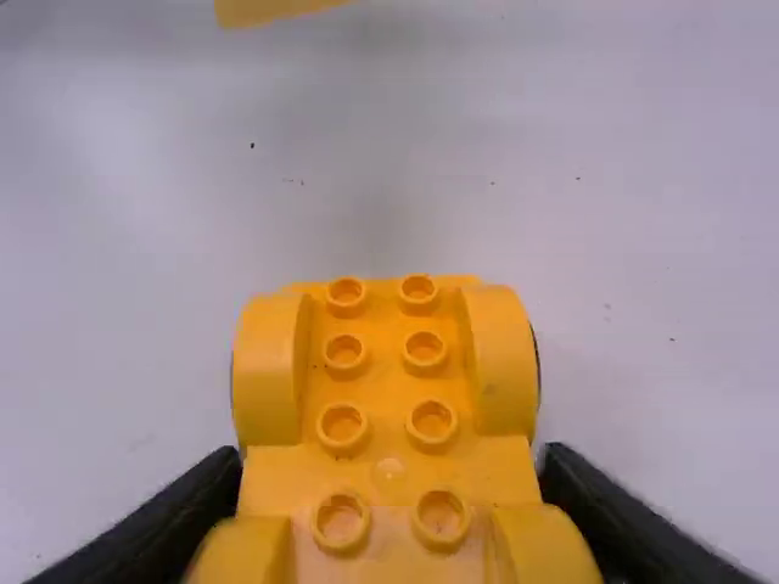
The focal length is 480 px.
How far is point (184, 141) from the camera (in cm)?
19.3
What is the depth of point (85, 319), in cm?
13.3
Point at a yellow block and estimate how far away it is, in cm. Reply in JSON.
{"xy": [385, 394], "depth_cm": 8.8}
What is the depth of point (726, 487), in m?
0.099
